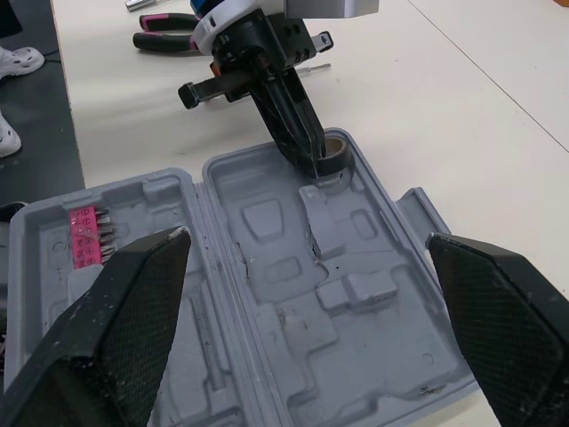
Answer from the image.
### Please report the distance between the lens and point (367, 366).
20.0 centimetres

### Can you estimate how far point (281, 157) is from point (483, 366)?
21.5 centimetres

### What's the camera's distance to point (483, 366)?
7.7 centimetres

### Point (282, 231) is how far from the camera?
24.2 centimetres

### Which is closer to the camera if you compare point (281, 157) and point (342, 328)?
point (342, 328)

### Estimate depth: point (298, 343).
20.3 centimetres

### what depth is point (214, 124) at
29.9 centimetres

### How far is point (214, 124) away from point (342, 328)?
19.7 centimetres

